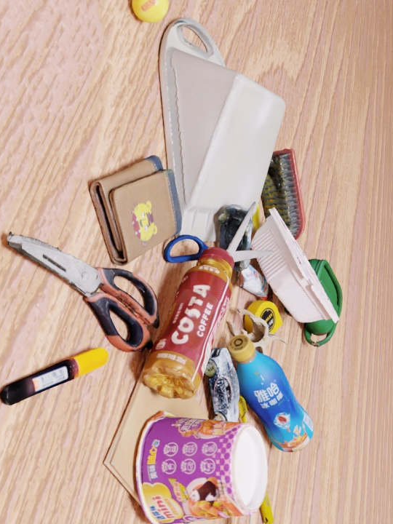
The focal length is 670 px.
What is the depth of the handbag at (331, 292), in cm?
111.5
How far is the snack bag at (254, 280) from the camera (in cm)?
93.6
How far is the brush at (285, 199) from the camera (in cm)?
105.1
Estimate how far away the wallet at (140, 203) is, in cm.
68.2
